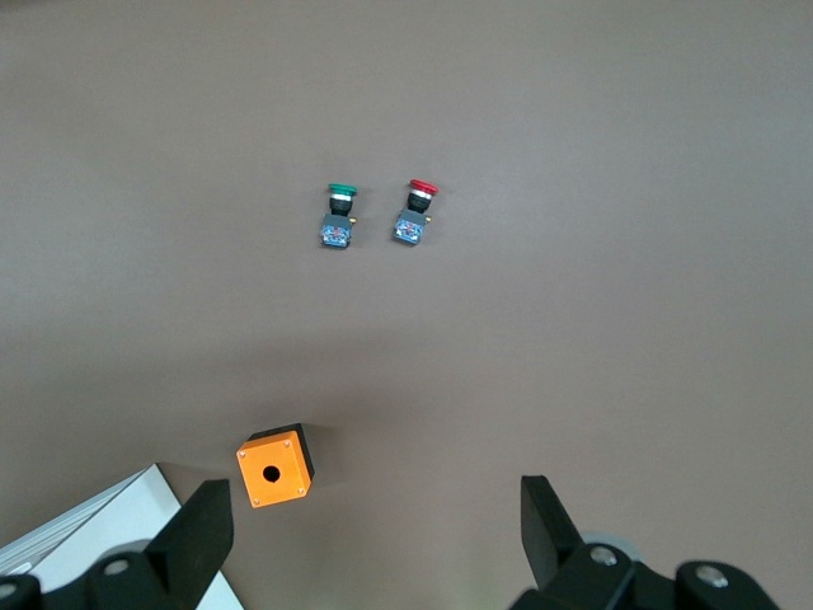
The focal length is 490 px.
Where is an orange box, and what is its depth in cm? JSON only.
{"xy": [275, 463], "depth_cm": 62.7}
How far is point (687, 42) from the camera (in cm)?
62.7
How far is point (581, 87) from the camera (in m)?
0.633
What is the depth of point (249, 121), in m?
0.638
